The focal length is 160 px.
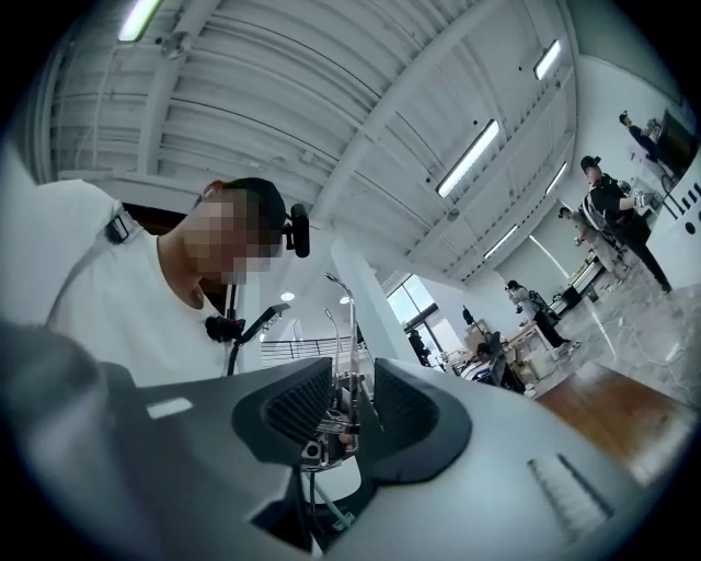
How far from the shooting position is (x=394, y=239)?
8.415 ft

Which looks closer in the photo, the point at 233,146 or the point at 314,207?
the point at 233,146

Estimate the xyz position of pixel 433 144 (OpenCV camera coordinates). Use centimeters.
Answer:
(92.2, -155.4, 149.0)

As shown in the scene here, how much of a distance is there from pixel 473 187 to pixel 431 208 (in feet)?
2.701

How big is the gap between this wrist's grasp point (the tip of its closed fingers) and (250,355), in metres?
0.892

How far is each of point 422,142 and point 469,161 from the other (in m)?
0.585

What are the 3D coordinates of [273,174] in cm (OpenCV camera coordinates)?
(-76.1, -98.2, 132.8)

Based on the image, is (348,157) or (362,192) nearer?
(348,157)

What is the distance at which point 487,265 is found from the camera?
4518mm

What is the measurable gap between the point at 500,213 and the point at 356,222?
11.396ft

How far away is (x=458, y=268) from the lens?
3874 millimetres

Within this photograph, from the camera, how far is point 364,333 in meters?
1.287

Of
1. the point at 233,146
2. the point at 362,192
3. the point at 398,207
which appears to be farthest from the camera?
the point at 398,207

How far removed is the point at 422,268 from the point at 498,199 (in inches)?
87.81

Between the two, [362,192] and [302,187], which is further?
[362,192]

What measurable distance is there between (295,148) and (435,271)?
3604mm

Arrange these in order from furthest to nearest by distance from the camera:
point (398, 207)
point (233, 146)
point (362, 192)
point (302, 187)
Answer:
point (398, 207)
point (362, 192)
point (302, 187)
point (233, 146)

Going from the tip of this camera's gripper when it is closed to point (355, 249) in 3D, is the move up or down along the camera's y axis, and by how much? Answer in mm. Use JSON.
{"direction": "up", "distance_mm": 368}

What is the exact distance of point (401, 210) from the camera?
7.099 ft

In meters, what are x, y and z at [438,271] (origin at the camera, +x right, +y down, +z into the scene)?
(2.123, -0.174, 3.849)

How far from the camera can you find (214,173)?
1.089m

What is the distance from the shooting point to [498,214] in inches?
114.08

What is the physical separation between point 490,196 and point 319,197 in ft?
10.296

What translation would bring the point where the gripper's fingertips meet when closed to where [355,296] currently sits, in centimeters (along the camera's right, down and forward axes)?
(2.4, 10.8, 133.9)

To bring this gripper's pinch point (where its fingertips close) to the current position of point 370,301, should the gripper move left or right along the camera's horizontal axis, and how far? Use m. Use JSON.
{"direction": "right", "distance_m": 0.144}

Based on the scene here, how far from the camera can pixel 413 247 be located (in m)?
2.839

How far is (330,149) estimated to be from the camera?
1.315m
